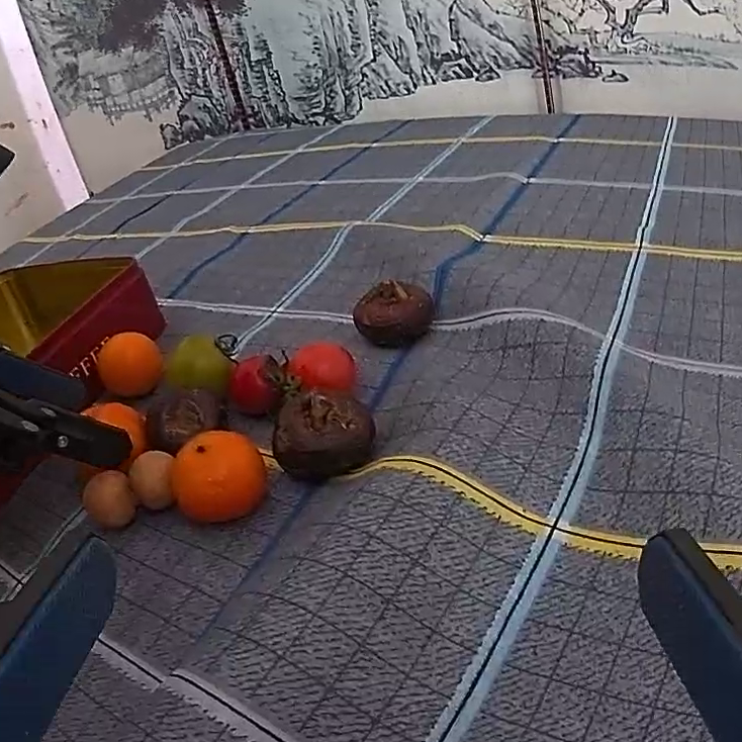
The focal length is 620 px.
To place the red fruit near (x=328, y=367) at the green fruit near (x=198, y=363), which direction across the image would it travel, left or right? left
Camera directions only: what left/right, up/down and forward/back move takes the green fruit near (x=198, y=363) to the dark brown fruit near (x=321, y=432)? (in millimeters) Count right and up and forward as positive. 65, -26, -49
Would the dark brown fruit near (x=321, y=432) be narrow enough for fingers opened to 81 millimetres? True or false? True
